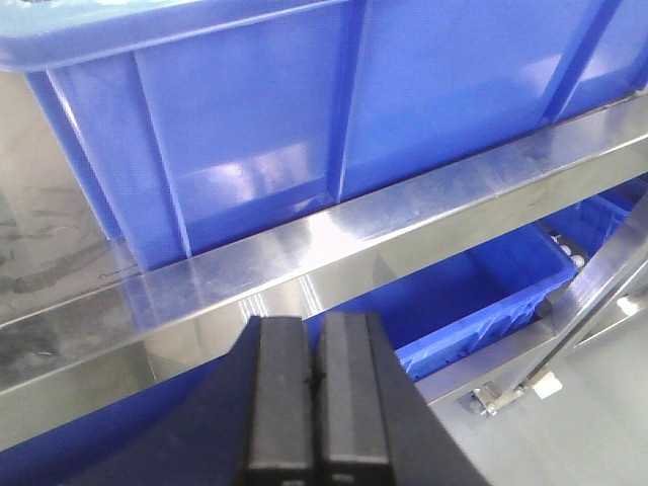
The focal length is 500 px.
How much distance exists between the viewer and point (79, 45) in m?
0.17

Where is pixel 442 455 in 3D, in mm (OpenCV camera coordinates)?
(18, 33, 72)

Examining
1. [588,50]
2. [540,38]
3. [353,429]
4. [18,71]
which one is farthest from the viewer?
[588,50]

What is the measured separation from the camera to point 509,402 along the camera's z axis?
111.4 centimetres

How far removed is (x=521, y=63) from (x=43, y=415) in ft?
1.09

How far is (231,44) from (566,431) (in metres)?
1.19

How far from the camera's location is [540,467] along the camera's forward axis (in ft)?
3.43

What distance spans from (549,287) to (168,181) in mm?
624

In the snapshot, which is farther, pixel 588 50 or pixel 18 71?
pixel 588 50

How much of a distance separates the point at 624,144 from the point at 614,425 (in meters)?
1.00

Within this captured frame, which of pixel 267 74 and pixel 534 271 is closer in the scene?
pixel 267 74

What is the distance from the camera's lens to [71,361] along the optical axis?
242mm

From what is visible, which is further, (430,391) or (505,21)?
(430,391)

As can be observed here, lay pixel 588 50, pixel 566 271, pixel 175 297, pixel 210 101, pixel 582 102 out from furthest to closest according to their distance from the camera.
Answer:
pixel 566 271
pixel 582 102
pixel 588 50
pixel 175 297
pixel 210 101

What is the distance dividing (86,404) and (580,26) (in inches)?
14.19

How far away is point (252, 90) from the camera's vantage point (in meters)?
0.23

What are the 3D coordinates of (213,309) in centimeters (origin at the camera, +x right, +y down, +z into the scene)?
(-5.3, 4.7, 26.5)

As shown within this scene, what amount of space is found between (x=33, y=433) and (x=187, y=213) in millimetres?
139

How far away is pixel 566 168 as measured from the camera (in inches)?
13.53

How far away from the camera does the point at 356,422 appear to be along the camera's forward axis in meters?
0.08

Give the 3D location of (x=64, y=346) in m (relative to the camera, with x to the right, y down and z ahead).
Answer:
(-0.121, 0.061, 0.246)

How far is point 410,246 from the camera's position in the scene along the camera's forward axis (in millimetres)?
315

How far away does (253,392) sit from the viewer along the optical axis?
86mm
